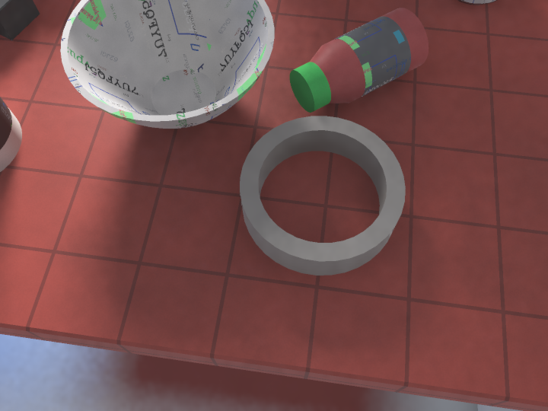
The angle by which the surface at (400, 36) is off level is 26°.
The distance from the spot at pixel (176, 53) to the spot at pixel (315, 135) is 12.2 centimetres.
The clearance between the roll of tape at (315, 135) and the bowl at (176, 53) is 2.6 centimetres.
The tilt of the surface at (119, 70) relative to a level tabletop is 54°.
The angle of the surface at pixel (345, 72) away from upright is 46°.
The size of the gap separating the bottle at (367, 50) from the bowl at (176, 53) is 2.3 centimetres.
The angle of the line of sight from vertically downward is 26°.
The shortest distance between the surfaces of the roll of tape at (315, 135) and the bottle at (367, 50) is 0.9 centimetres.
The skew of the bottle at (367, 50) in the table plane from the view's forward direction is 59°.
